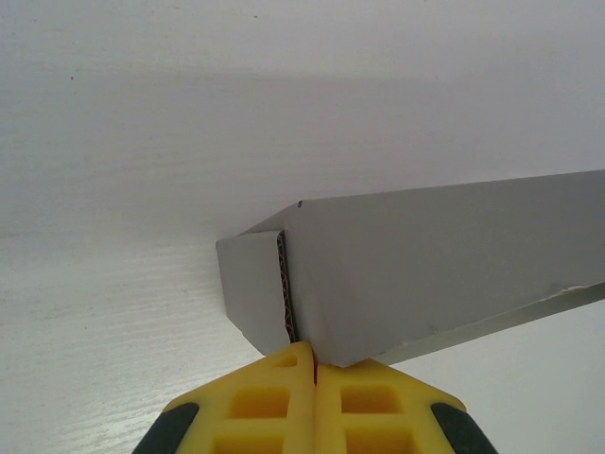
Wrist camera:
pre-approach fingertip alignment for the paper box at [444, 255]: Right 0.035 m, up 0.023 m.
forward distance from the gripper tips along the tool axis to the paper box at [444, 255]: 0.015 m.
